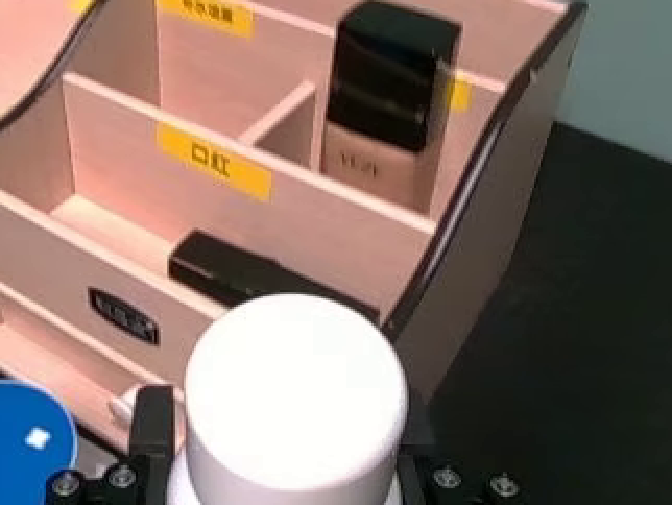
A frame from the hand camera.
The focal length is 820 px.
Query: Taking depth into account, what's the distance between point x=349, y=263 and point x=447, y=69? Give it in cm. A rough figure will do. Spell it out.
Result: seven centimetres
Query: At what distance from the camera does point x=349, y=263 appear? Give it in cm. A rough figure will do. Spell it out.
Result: twenty-eight centimetres
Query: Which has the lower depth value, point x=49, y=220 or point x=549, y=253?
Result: point x=49, y=220
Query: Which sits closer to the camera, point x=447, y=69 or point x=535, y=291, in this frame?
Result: point x=447, y=69
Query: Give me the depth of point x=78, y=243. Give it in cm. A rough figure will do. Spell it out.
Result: twenty-six centimetres
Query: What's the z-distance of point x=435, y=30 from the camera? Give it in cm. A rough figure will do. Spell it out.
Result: twenty-seven centimetres
